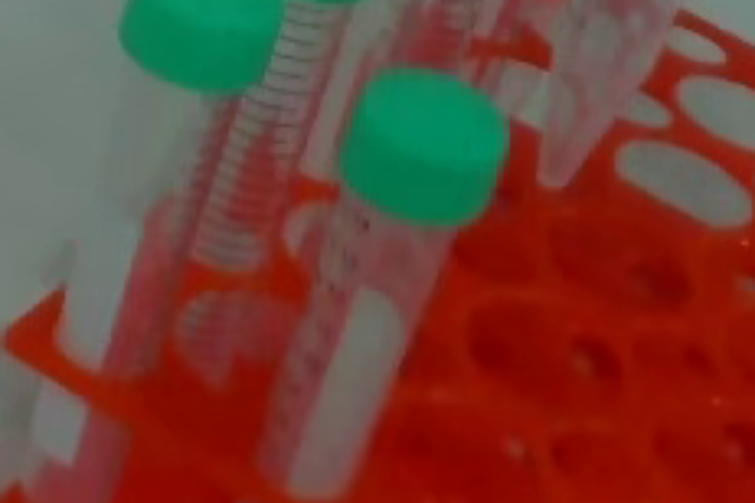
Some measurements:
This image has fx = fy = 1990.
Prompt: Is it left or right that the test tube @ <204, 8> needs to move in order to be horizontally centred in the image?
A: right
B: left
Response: A

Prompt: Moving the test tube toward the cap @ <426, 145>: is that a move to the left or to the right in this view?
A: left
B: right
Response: B

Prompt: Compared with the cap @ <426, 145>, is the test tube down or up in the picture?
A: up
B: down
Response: A

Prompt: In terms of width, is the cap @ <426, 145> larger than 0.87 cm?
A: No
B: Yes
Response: B

